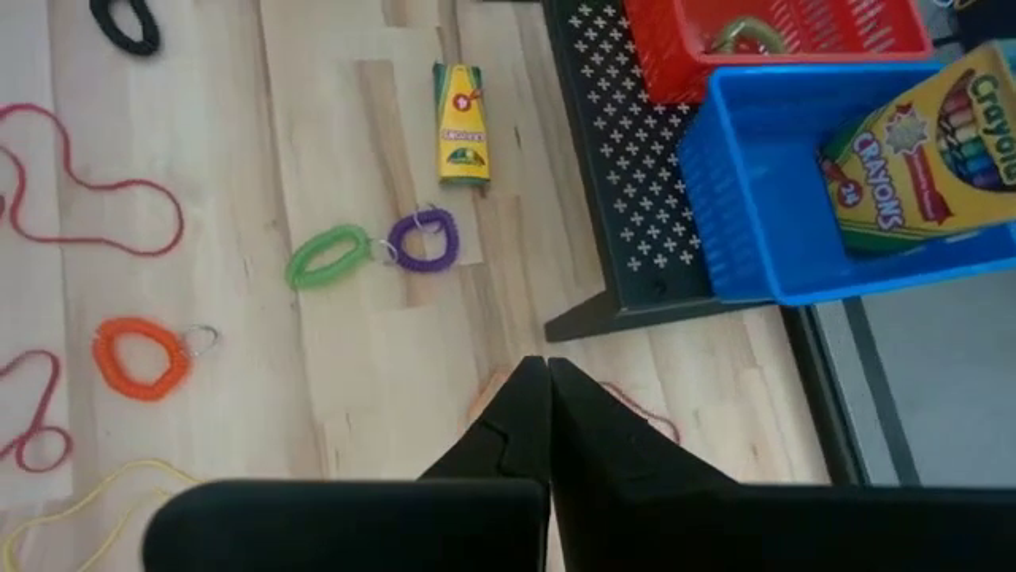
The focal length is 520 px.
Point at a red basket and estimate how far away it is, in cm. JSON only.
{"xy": [834, 30], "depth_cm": 31.0}
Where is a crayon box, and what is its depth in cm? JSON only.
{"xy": [918, 161], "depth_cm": 25.2}
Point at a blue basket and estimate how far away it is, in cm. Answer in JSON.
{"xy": [773, 110], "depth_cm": 27.3}
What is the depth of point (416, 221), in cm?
37.5
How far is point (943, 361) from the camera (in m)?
1.568
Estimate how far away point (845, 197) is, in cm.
29.1
